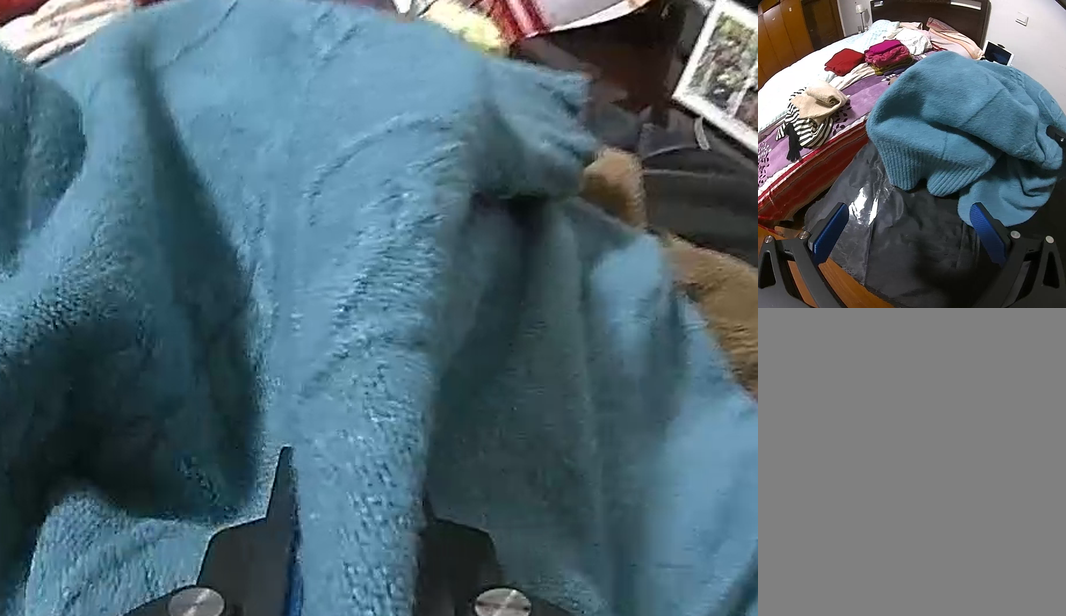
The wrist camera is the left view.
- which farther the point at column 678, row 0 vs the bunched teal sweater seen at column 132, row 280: point at column 678, row 0
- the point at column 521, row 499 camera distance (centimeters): 17
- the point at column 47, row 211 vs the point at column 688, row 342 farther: point at column 688, row 342
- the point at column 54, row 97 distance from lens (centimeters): 17
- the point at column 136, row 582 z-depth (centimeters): 11
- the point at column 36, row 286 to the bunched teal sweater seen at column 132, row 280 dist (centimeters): 2
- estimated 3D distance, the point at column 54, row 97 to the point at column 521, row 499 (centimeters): 16
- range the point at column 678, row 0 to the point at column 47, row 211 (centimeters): 96
